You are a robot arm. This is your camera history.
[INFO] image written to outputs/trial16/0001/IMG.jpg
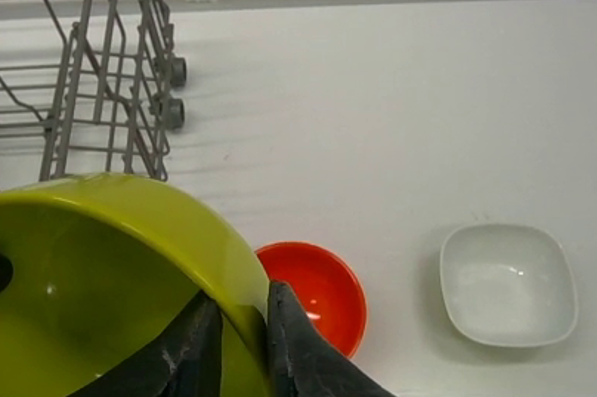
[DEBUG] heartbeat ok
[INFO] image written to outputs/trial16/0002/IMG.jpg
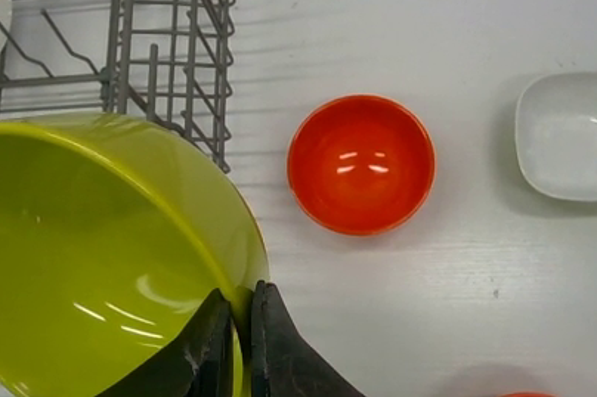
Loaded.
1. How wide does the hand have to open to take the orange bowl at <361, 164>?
Around 112 millimetres
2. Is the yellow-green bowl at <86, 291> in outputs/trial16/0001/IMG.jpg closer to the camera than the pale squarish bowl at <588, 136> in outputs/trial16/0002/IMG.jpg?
Yes
